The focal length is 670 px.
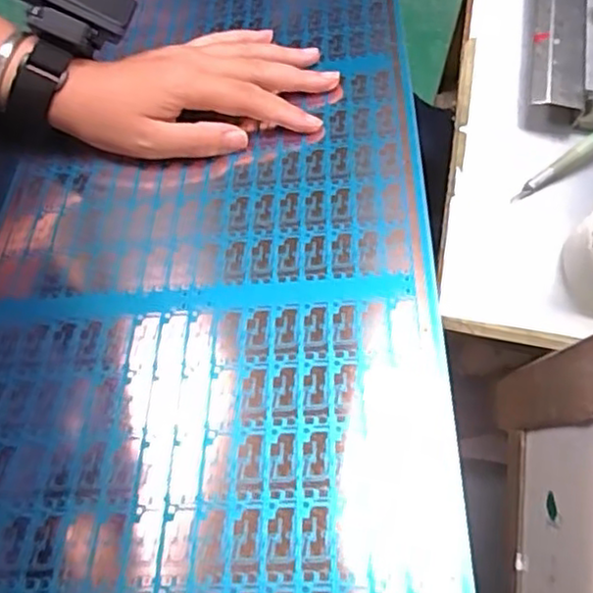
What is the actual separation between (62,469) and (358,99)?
251mm

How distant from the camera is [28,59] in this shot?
376 mm

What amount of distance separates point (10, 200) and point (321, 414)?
23.3cm

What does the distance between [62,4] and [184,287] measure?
182 millimetres

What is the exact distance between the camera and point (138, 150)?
387mm

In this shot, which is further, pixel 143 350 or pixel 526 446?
pixel 143 350

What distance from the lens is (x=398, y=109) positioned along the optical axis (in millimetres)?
389

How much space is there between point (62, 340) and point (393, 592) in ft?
0.634

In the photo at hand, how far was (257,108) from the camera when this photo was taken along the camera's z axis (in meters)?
0.380

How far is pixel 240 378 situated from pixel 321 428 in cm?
4.5

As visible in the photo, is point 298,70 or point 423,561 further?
point 298,70

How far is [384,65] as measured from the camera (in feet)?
1.337

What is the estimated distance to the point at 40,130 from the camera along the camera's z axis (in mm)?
428

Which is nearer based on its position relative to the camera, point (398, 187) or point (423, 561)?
point (423, 561)

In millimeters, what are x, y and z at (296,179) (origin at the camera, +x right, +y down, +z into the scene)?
(0, -67, 376)

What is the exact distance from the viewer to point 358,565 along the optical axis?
0.952ft

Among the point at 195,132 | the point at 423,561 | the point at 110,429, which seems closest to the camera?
the point at 423,561

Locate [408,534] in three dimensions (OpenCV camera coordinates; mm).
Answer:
(46, 92, 292)

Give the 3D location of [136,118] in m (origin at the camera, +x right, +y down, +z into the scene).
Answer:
(-0.091, -0.103, 0.376)

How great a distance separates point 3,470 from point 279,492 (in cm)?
12.7

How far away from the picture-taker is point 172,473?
1.042 ft

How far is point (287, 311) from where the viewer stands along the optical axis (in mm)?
341

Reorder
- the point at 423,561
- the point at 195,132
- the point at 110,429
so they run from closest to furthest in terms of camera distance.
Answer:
the point at 423,561, the point at 110,429, the point at 195,132
